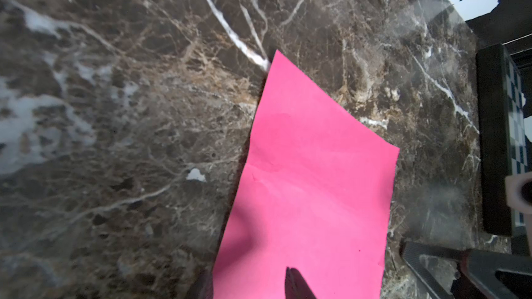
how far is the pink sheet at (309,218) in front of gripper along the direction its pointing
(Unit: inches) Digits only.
1.6
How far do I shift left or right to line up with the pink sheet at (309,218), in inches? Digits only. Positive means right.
+1.6
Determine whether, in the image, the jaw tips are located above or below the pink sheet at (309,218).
below
